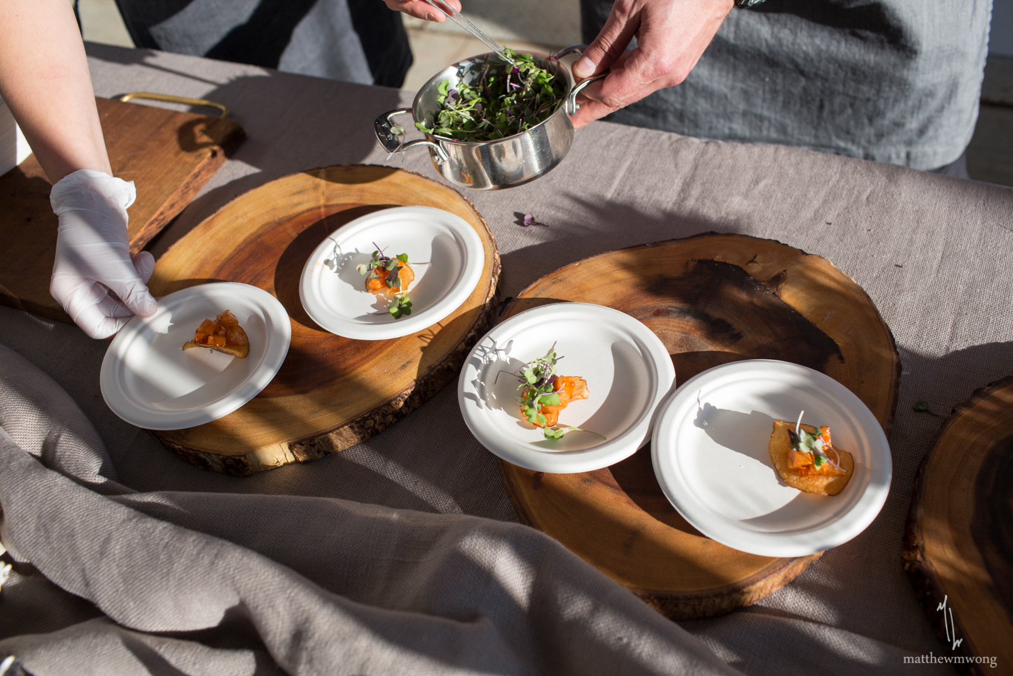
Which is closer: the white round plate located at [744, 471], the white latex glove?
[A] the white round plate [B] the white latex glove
[A] the white round plate
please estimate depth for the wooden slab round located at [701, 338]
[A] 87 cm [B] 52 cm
[B] 52 cm
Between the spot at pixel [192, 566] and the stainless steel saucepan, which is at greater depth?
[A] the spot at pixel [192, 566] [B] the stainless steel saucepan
[B] the stainless steel saucepan
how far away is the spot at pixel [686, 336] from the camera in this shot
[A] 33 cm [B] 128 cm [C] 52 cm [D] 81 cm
[C] 52 cm
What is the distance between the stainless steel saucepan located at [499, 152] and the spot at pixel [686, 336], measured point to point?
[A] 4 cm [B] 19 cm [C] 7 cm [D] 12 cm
[B] 19 cm
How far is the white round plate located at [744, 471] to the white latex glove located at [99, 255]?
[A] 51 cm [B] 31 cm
[A] 51 cm
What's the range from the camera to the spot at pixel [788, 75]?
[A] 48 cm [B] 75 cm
[B] 75 cm
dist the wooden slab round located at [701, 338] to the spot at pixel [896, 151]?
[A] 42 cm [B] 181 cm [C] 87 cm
[A] 42 cm
